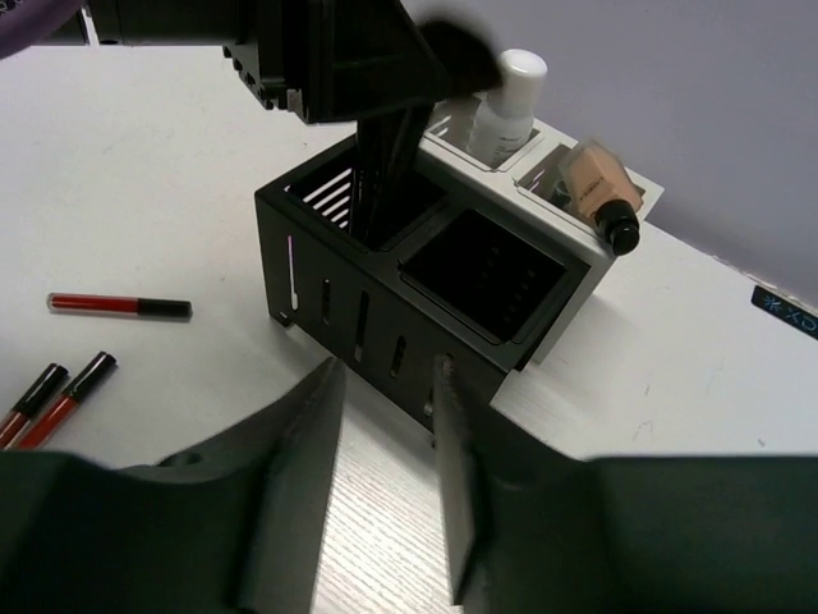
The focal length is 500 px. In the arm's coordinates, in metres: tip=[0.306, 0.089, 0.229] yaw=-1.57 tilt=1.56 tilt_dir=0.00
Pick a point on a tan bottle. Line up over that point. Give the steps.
Tan bottle: pixel (606, 198)
Spot straight below the gripper: (348, 548)
Offset right in the picture ≈ 0.142 m
Offset up in the picture ≈ 0.181 m
Picture right, in the arm's axes = (cos(yaw), sin(yaw)) = (cos(-1.57), sin(-1.57)) = (0.001, -1.000)
Picture up, in the arm's axes = (-sin(yaw), cos(yaw)) = (1.000, 0.001)
Move = offset right · picture right + offset up · picture up = 0.142 · (0.001, -1.000) + 0.181 · (1.000, 0.001) = (0.181, -0.142) m
New position = tip + move = (0.306, 0.089) + (0.181, -0.142) = (0.487, -0.053) m
Length of the move = √(0.181² + (-0.142)²) = 0.230 m
Lined up before the move (within 0.02 m)? 0.230 ≥ 0.02, so no
